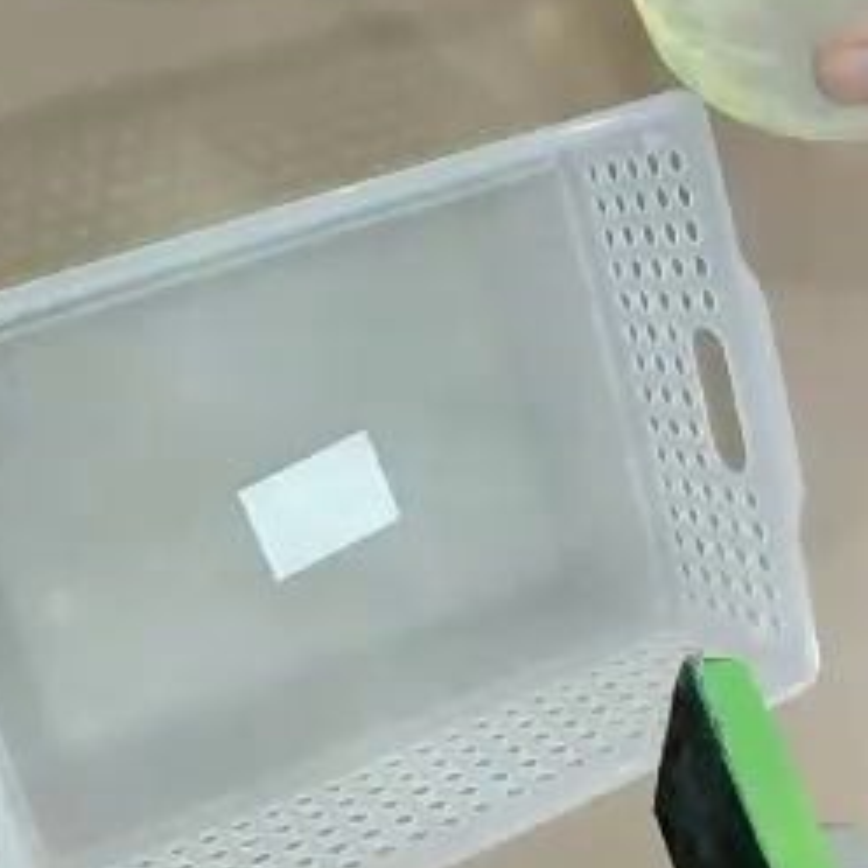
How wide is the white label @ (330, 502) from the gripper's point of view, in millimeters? Probably around 34 millimeters.
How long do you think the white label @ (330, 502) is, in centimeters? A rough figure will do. It's 5 centimeters long.
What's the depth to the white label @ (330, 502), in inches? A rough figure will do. That's 17 inches.
